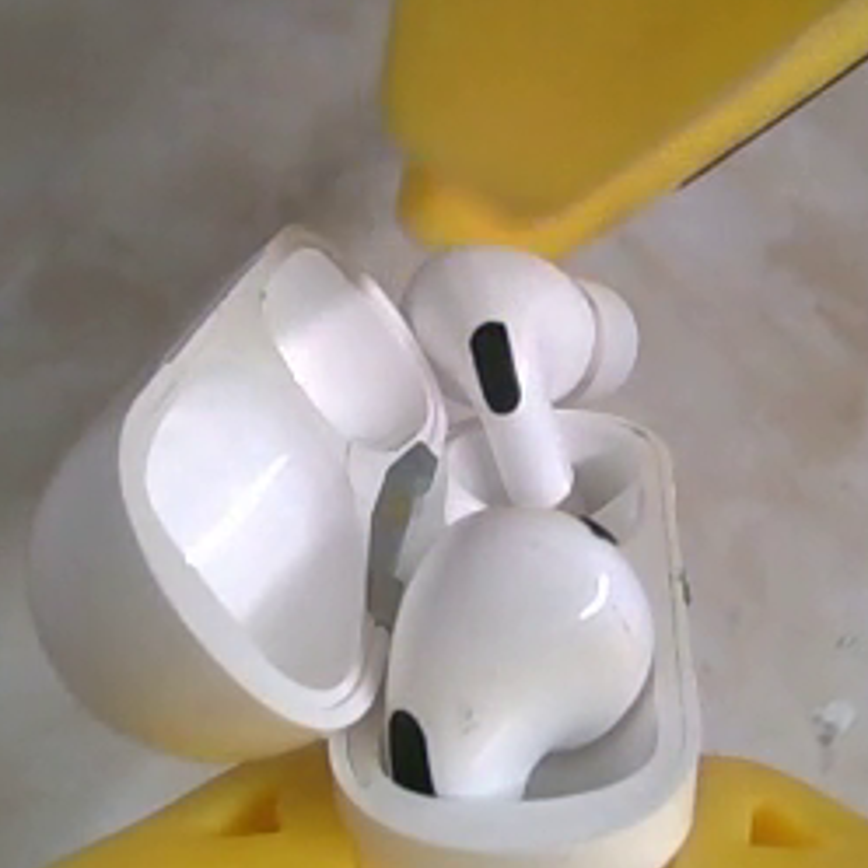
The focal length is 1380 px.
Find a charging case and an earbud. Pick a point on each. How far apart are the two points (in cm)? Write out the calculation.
Charging case: at (229, 537), depth ≈ 7.8 cm
Earbud: at (523, 617), depth ≈ 7.5 cm
Gap across the image ≈ 1.7 cm
Depth gap = 7.8 - 7.5 = 0.3 cm
Distance = √(gap across the image² + depth gap²) = √(1.7² + 0.3²) = 1.7 cm
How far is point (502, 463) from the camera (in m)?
0.10
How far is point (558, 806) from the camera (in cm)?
7.3
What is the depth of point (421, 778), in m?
0.07
